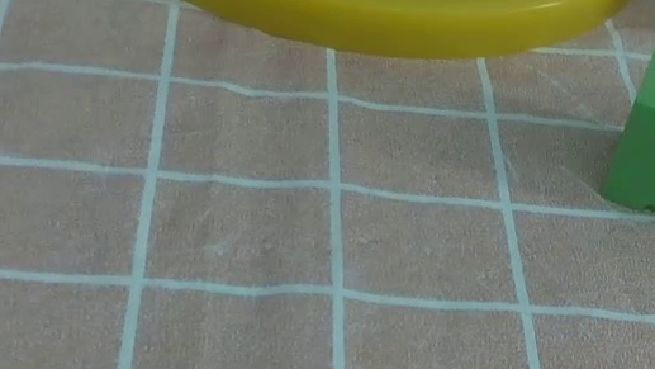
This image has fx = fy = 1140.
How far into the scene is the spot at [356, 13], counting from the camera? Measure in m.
Around 0.334 m
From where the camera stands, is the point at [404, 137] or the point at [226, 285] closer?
The point at [226, 285]
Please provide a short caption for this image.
Yellow and green objects on a checked cloth
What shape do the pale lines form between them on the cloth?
Roughly rectangular squares
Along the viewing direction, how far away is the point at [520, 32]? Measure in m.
Around 0.352 m
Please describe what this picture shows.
The picture shows a brownish cloth with a pale grid pattern, with the curved edge of a glossy yellow object at the top and part of a green block-like object at the right.
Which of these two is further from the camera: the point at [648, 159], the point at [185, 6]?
The point at [185, 6]
